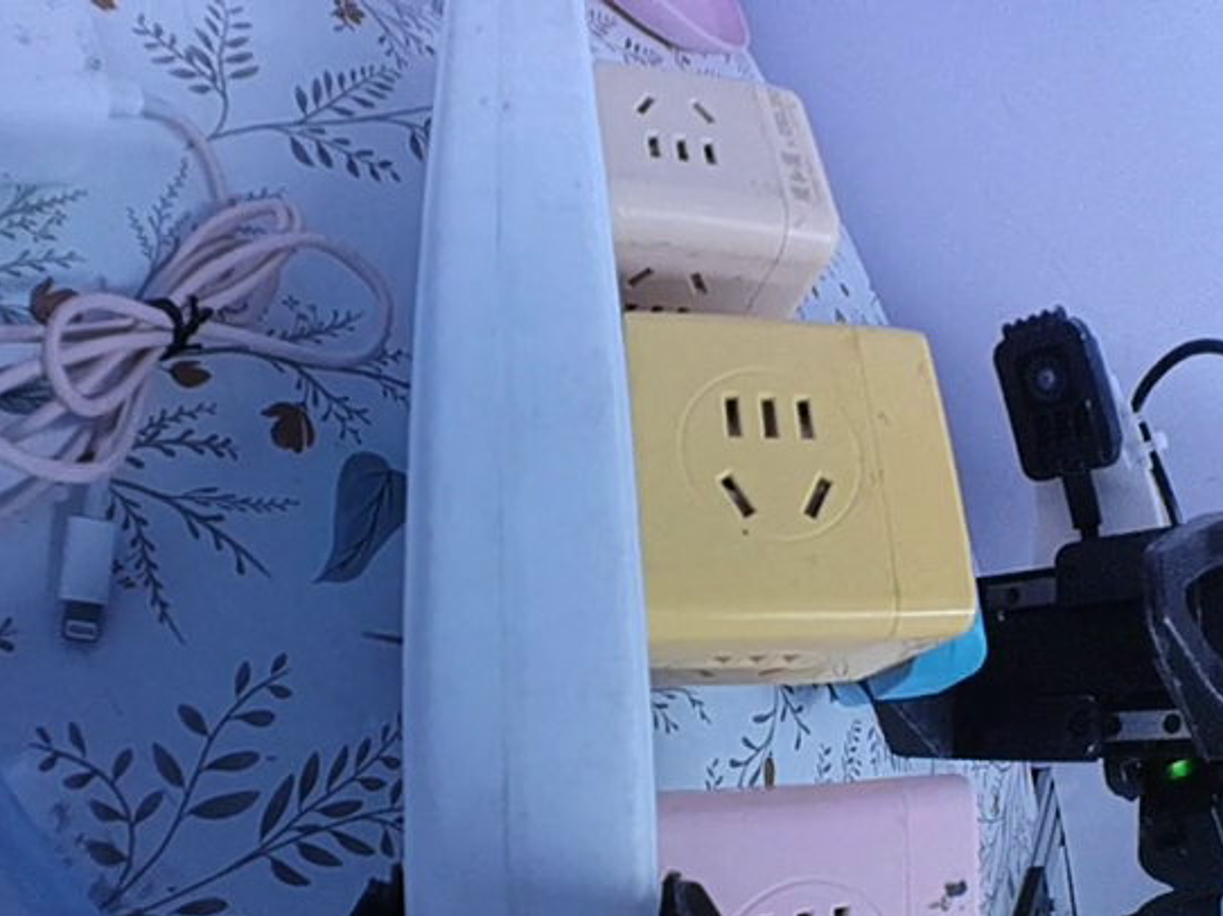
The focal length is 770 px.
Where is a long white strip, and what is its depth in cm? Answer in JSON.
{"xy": [529, 732], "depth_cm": 8.5}
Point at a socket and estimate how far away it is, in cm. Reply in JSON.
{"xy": [725, 215], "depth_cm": 14.5}
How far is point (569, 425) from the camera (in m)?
0.098
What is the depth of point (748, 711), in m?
0.239
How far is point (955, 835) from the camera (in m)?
0.108
